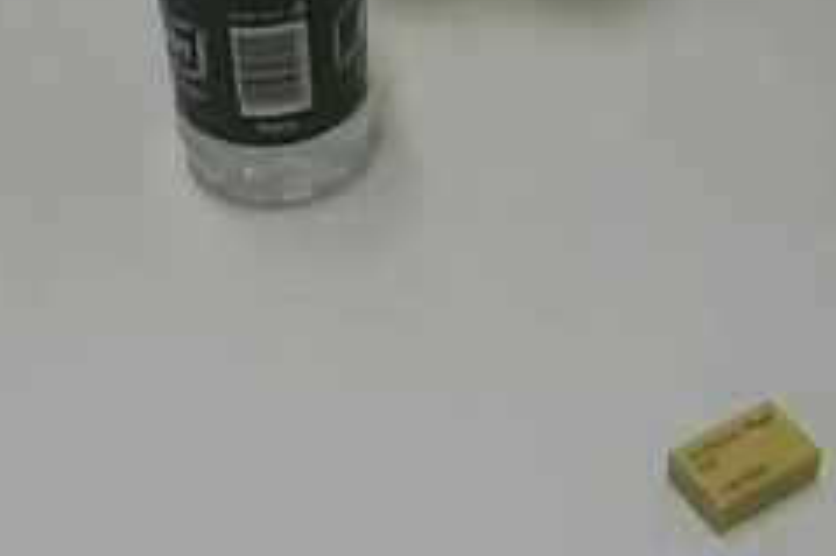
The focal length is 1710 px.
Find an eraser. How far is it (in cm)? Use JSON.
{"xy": [760, 456], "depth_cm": 42.6}
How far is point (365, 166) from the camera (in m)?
0.519
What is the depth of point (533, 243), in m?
0.495
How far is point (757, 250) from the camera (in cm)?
48.9
